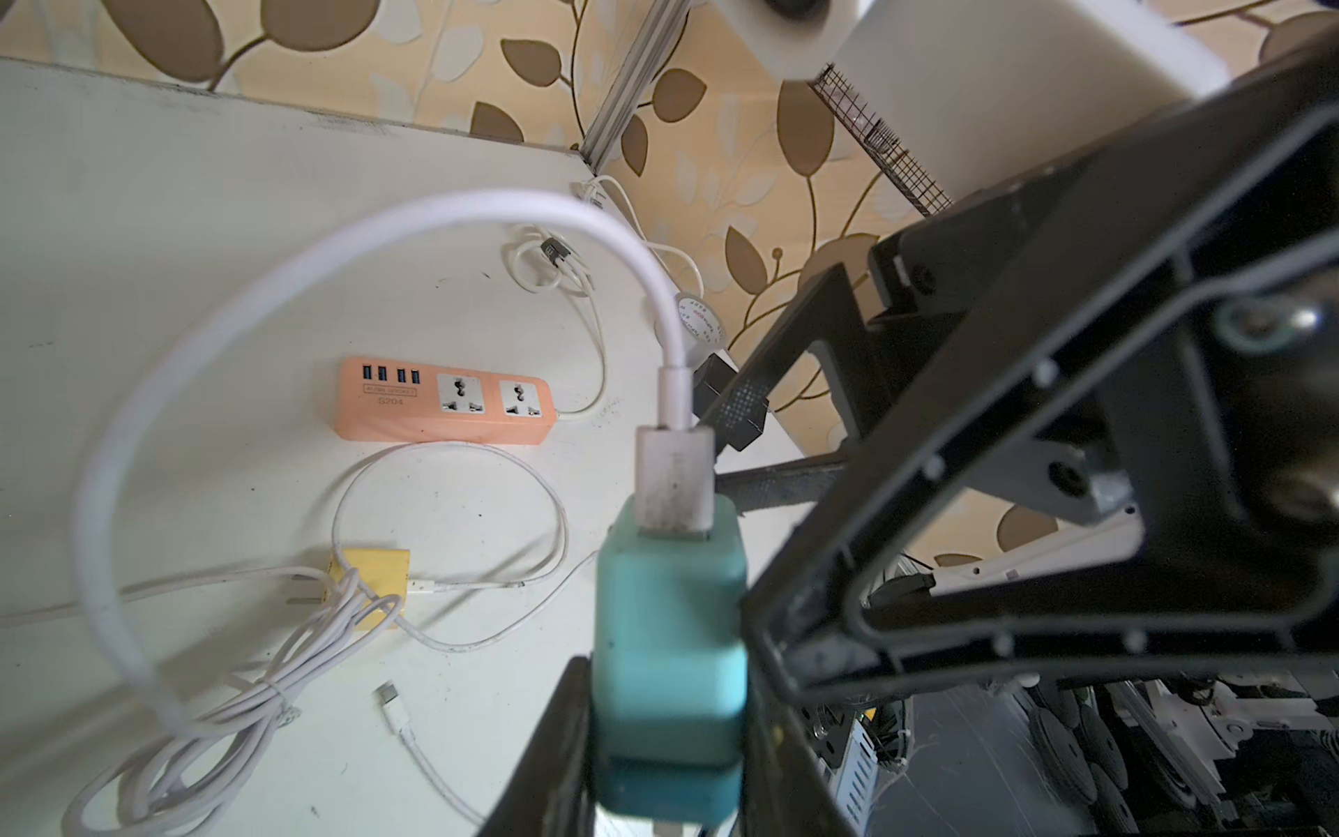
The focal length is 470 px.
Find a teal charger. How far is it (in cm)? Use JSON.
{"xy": [667, 660], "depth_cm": 7.6}
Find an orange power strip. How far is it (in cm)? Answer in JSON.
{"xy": [402, 402], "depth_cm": 33.6}
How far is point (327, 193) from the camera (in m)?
0.434
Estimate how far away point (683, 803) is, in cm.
7.7
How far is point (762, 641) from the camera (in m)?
0.072
